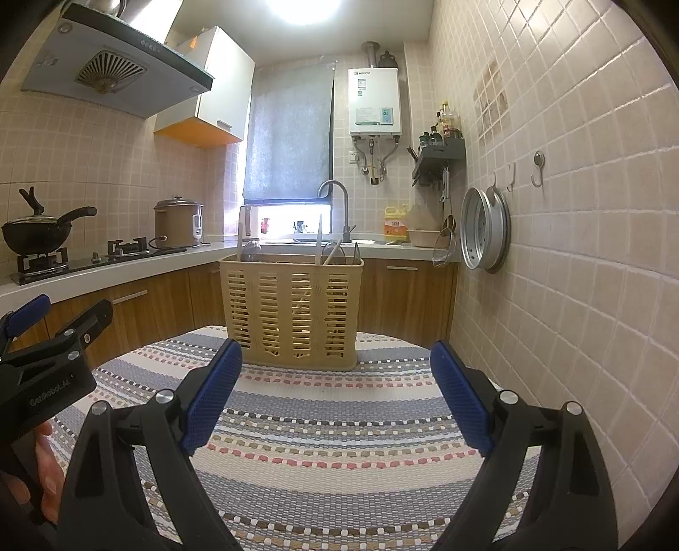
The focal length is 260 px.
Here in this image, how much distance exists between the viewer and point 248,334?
0.335m

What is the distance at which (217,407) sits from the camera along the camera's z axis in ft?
0.261

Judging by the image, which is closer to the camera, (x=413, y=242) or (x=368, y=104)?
(x=413, y=242)

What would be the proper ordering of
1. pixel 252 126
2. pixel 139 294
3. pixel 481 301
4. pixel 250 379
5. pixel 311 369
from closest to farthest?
pixel 250 379 → pixel 311 369 → pixel 139 294 → pixel 481 301 → pixel 252 126

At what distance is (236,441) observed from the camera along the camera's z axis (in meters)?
0.198

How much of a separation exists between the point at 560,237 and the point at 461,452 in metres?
0.422

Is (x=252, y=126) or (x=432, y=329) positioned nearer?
(x=432, y=329)

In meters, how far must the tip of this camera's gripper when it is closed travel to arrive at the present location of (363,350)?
0.281

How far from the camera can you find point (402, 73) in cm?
141.4

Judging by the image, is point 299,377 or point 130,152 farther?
point 130,152

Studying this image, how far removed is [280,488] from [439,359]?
0.169m

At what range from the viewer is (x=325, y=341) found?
1.090 ft

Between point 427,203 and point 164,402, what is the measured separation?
157.1 centimetres

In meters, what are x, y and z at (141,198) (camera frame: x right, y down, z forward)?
(-1.094, -0.426, 1.098)

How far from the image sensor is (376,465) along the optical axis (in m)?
0.183

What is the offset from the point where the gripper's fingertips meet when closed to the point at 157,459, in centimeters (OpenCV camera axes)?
(-4.6, 0.9, -8.8)

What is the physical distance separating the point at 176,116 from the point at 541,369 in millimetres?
1789

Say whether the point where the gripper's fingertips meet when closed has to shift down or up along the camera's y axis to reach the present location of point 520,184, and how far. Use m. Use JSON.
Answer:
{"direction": "up", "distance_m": 0.265}

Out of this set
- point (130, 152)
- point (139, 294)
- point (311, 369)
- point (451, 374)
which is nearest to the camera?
point (451, 374)

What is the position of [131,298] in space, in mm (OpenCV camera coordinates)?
(-611, 66, 591)

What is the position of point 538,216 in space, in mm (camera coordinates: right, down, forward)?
(438, -130, 438)

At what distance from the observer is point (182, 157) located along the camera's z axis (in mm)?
1362

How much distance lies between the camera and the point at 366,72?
139.7 centimetres

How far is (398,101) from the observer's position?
140.7cm

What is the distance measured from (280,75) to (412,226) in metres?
1.645

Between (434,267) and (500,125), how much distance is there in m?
0.692

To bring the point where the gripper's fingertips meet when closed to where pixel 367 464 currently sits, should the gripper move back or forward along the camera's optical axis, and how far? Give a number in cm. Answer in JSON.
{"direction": "forward", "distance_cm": 5.5}
